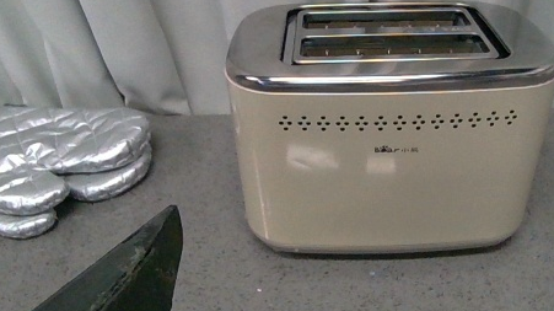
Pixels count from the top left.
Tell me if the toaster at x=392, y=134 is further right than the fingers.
Yes.

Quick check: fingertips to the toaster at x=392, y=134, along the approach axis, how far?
21.9 centimetres.

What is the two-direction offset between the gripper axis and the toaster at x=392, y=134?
Right by 3.3 centimetres, down by 12.2 centimetres.

